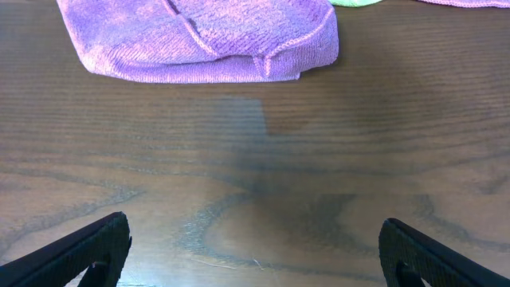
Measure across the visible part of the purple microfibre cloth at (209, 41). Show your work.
Actual span: about 21.9 cm
Opposite edges: (72, 41), (338, 41)
Apparent span = 338 - 72 = 266 px
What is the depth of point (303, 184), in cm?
19.4
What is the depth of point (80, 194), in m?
0.192
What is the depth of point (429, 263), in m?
0.070
